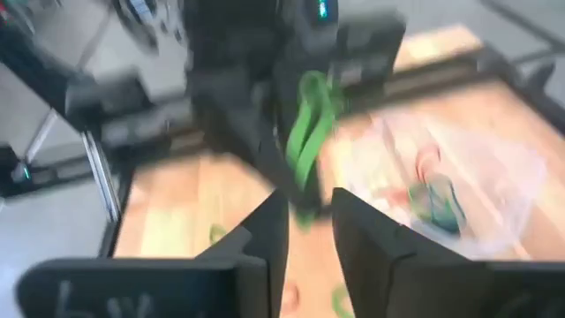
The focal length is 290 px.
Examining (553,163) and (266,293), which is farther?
(553,163)

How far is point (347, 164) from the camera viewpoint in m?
0.47

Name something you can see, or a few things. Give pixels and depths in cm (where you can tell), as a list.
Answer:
- green rubber band (306, 132)
- bin (441, 180): 41.3 cm

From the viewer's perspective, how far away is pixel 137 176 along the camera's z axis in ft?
1.84

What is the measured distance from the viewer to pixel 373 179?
17.28 inches

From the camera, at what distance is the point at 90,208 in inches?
20.82

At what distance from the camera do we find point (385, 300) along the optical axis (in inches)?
2.54

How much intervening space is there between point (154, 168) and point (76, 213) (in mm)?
161

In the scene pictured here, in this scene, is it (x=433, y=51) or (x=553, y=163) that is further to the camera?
(x=433, y=51)

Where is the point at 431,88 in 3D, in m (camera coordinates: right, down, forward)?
(0.277, -0.128, 0.525)

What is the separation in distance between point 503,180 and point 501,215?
0.06 metres

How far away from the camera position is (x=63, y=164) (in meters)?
0.60

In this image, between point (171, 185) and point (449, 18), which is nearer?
point (171, 185)

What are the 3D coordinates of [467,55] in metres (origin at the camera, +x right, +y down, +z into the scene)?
(0.352, -0.194, 0.536)

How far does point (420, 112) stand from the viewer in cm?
50.4

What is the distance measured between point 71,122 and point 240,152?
1.487 ft

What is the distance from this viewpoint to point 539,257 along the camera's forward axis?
327 mm
